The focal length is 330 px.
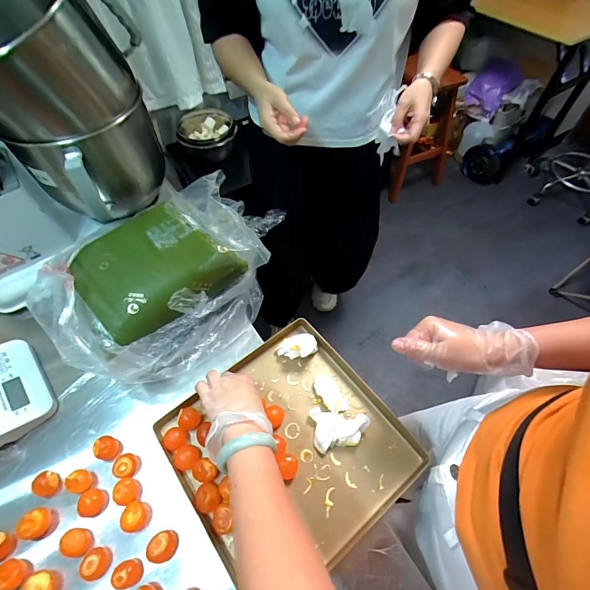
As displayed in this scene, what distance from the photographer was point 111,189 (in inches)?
22.86

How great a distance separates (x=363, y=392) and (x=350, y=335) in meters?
1.02

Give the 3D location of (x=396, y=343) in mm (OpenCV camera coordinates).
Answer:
(118, 56, 386)

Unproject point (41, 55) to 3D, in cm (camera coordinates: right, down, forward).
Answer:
(-34.2, -32.2, 44.6)

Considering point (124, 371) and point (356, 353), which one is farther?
point (356, 353)

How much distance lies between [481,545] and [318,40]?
798 mm

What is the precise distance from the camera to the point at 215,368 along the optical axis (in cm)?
57.4

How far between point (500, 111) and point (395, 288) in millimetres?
1521

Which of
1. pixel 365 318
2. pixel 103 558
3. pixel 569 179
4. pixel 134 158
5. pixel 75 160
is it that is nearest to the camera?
pixel 103 558

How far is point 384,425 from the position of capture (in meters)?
0.49

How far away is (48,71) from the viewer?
1.515 feet

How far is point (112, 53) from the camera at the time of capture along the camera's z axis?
502 mm

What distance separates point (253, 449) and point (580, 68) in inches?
100.02

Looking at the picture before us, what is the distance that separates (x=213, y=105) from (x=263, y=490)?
6.509 ft

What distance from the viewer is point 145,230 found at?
0.52m

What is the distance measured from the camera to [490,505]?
0.31 m

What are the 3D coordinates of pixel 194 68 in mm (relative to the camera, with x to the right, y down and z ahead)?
(-462, -1047, 1525)

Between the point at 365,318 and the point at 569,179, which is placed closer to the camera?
the point at 365,318

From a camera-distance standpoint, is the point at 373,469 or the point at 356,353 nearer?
the point at 373,469

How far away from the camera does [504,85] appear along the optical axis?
2.07 metres

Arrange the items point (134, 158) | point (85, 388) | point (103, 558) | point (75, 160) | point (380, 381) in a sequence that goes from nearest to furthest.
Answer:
1. point (103, 558)
2. point (75, 160)
3. point (85, 388)
4. point (134, 158)
5. point (380, 381)

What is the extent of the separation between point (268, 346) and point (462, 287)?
4.868ft

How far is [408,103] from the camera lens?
848mm
